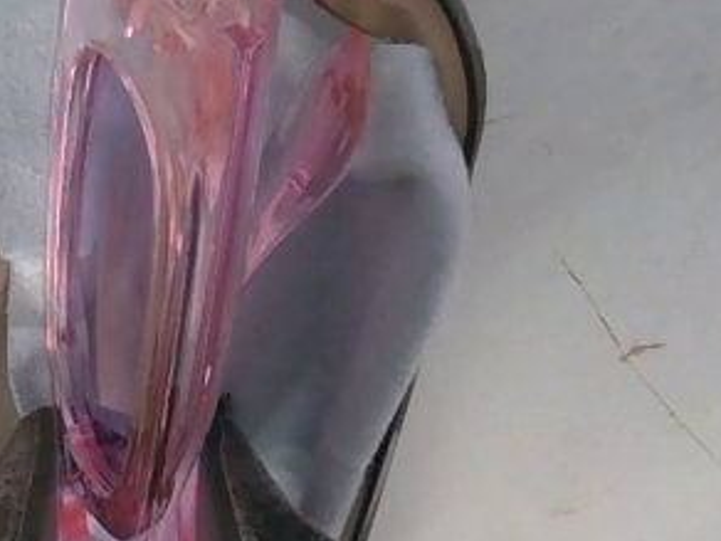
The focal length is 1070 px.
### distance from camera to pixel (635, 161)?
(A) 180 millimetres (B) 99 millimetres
A

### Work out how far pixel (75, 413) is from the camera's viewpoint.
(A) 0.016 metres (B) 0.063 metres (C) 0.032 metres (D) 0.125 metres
D

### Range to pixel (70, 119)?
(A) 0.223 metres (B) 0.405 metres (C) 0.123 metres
C

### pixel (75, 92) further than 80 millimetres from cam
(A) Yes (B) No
A

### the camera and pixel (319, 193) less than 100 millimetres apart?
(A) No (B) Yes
A

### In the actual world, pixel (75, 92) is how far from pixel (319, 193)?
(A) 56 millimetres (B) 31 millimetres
B

